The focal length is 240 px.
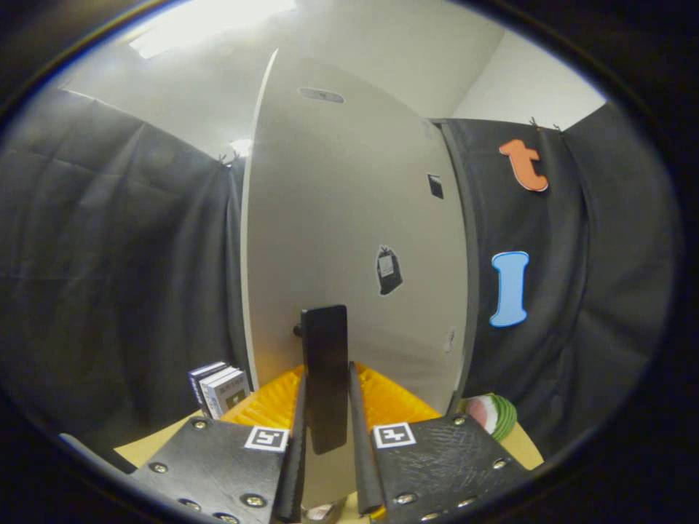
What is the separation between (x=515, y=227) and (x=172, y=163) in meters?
1.300

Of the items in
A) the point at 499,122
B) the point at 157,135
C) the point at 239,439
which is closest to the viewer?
the point at 239,439

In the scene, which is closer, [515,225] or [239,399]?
[239,399]

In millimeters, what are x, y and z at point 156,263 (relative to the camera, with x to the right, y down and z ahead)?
(-673, -1, 641)

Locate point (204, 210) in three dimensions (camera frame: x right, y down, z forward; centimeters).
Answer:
(-62.2, -26.5, 88.1)

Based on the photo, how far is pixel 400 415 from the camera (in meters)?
0.080

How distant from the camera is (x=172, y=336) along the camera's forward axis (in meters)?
0.665

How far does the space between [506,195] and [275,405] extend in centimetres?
92.6

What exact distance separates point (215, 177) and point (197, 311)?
0.710 meters

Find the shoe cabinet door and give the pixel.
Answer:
(354, 233)

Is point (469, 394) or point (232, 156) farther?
point (232, 156)

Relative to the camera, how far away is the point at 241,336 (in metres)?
0.911

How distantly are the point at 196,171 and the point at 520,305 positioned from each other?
1.415 metres

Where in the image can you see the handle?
[324,375]

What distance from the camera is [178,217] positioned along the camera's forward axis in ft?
2.395

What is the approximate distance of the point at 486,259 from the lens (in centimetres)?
73.6

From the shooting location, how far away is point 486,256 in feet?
2.415

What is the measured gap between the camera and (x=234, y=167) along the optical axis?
40.87 inches

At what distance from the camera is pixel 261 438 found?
0.056 m
